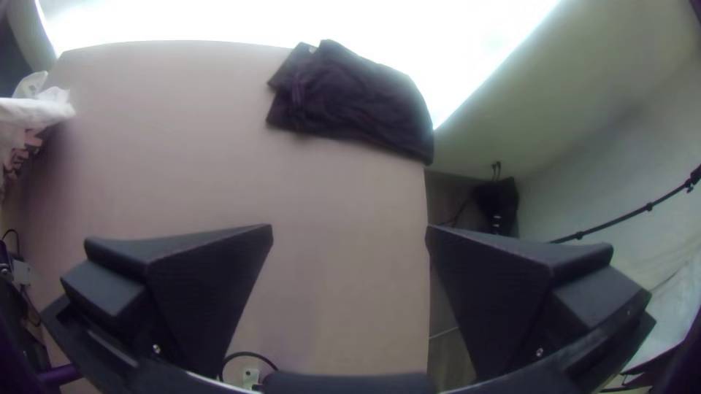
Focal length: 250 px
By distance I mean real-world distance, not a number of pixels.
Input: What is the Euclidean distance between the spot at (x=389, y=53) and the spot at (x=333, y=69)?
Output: Roughly 27.9 cm in a straight line.
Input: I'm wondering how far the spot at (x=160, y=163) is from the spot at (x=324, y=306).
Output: Around 37.3 cm.
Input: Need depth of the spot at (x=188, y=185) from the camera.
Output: About 35.5 cm from the camera.
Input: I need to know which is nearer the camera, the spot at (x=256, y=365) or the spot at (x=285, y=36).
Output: The spot at (x=256, y=365) is nearer the lens.
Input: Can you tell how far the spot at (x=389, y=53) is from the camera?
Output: Maybe 68.5 cm.
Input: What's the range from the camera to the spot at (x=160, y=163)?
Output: 35.2 cm, roughly.
